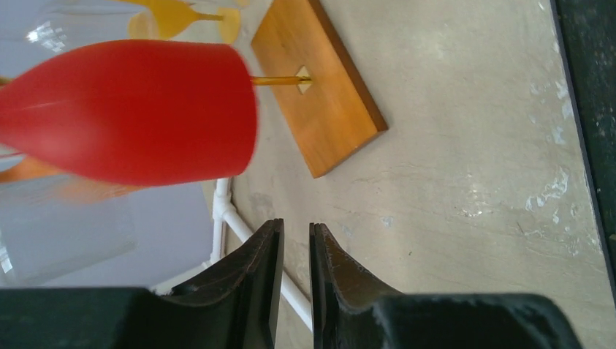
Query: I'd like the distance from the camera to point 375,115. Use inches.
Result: 12.4 inches
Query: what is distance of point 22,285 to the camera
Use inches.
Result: 21.5 inches
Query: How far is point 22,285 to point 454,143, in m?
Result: 0.717 metres
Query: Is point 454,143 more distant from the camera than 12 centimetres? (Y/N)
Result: Y
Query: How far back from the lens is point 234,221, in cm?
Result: 59.3 centimetres
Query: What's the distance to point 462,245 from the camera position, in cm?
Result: 28.8 centimetres
